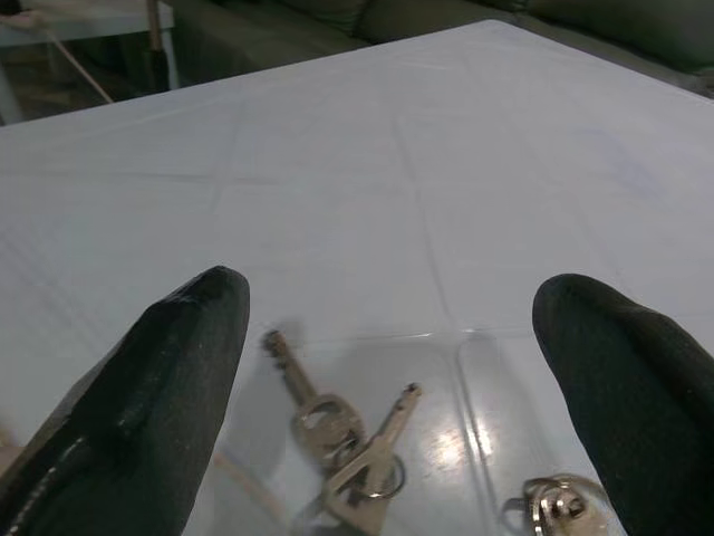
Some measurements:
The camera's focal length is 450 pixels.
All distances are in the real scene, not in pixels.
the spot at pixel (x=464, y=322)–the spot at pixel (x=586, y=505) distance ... 0.08 m
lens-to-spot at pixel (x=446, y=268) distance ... 0.21 m
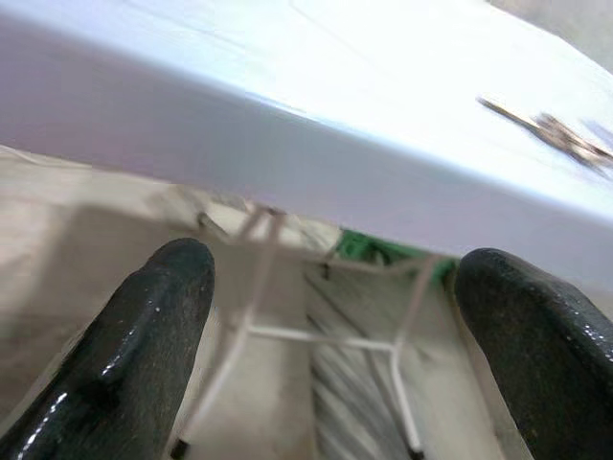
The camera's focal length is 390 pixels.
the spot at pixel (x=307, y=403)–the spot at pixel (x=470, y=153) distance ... 0.78 m
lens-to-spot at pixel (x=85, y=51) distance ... 0.11 m
